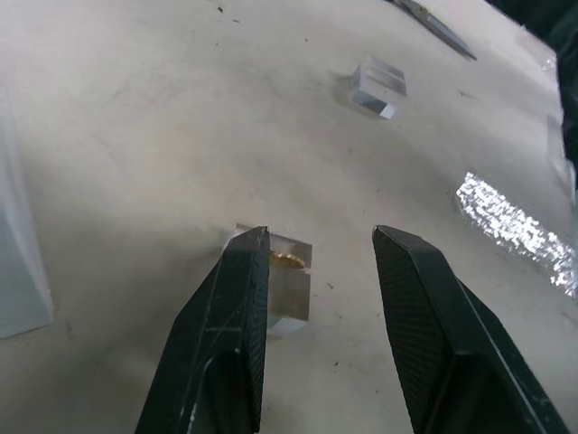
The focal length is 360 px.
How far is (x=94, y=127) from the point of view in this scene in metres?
0.138

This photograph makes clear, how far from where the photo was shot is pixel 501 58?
391mm

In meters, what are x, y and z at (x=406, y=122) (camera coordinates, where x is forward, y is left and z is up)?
(0.234, -0.077, 0.063)

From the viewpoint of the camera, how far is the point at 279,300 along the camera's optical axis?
11.2cm

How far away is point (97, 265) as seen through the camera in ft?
0.360

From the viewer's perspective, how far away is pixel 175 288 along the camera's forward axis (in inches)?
4.56

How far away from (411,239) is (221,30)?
179 mm

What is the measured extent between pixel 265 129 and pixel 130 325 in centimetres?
11.0

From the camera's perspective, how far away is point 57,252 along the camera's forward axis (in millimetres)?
106

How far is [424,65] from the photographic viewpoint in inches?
11.66

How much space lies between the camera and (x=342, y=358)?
0.124m

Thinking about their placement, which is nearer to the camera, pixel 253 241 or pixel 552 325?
pixel 253 241

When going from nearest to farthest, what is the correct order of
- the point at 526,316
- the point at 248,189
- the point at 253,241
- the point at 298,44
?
the point at 253,241 < the point at 248,189 < the point at 526,316 < the point at 298,44

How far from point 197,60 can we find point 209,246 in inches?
4.30

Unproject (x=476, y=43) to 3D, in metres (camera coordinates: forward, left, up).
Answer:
(0.379, -0.201, 0.187)

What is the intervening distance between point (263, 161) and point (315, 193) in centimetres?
2.8

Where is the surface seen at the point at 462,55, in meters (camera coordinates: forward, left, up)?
(0.347, -0.170, 0.159)

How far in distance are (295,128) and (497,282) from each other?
0.436 feet

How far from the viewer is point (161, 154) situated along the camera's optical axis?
14.4 centimetres

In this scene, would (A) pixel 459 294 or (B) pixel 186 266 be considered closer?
(A) pixel 459 294

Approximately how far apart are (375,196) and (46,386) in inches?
5.89

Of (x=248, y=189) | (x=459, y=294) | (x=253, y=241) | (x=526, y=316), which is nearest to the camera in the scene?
(x=459, y=294)
